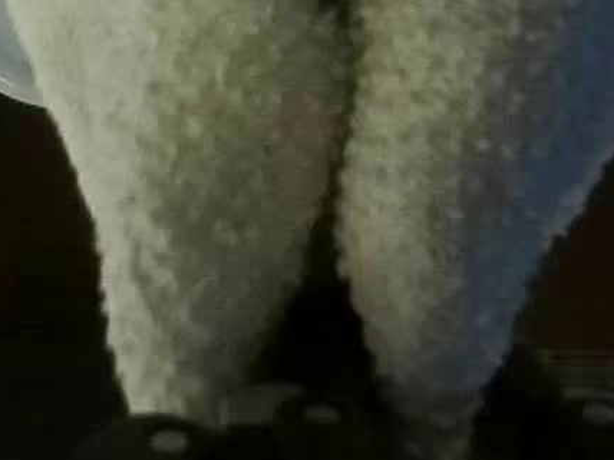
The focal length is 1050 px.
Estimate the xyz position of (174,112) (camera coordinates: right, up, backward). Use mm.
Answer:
(-17, 15, -134)

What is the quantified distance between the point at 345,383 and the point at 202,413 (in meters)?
0.020

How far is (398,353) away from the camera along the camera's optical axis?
14.2 centimetres

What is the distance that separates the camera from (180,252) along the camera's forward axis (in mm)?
138

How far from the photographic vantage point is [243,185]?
137 millimetres

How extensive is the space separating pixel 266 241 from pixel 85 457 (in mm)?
39

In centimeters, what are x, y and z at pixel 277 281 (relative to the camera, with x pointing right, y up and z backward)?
(-0.4, -0.7, -14.3)

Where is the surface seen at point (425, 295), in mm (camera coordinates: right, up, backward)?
(15, -9, -138)

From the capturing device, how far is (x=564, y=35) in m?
0.131

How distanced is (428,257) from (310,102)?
0.082ft

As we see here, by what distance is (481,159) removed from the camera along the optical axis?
133 millimetres

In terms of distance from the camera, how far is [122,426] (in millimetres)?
121

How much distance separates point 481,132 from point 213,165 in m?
0.034

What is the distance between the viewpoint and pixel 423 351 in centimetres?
14.1

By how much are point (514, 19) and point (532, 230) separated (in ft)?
0.091

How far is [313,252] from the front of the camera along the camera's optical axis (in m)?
0.149

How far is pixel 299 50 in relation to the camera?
13.4 centimetres
